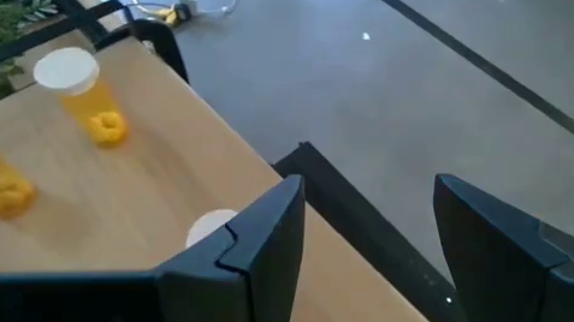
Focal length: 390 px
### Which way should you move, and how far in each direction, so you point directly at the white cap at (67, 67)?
Left: 142 mm and up: 15 mm

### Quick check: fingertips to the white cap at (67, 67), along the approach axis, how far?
88 mm

